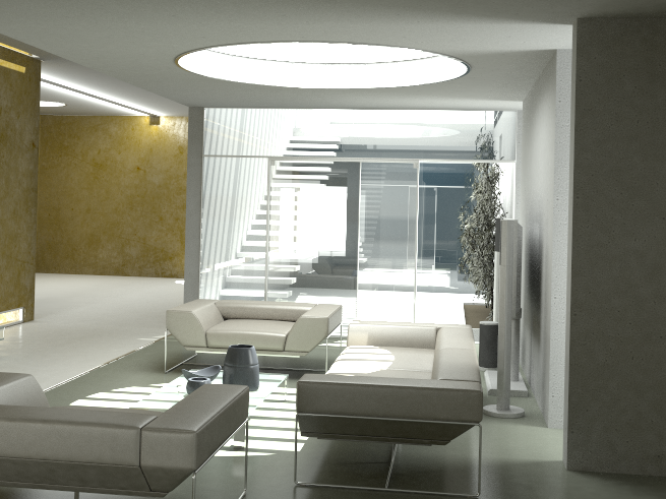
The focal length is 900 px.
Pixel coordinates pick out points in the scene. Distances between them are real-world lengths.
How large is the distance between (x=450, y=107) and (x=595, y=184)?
4982 millimetres

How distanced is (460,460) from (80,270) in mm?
14322

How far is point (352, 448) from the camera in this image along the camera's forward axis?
5812 millimetres

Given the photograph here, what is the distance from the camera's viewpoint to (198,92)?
943cm

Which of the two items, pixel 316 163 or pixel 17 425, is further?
pixel 316 163

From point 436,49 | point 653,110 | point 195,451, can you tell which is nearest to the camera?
point 195,451

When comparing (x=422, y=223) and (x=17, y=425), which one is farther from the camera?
(x=422, y=223)

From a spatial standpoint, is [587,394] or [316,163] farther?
[316,163]

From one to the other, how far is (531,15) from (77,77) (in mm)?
9017

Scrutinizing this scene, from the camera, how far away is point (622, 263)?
5377mm

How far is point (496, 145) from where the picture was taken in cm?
1037

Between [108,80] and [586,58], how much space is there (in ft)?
30.2

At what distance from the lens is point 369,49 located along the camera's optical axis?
8.10 meters

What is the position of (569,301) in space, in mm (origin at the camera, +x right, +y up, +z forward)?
(1422, -309, 5457)

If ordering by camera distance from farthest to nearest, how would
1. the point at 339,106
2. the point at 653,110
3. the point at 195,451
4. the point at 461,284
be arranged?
1. the point at 461,284
2. the point at 339,106
3. the point at 653,110
4. the point at 195,451

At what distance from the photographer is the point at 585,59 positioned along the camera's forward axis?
5353 millimetres

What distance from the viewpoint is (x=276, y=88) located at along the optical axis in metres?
8.95

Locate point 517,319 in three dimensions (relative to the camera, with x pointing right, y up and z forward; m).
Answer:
(1.60, -0.61, 7.92)

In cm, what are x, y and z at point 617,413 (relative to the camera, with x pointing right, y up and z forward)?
(168, -97, 542)

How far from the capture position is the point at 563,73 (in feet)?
20.9

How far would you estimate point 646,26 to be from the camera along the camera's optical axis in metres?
5.30

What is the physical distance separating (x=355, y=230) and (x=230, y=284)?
165 cm

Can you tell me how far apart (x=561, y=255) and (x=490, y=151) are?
13.5ft
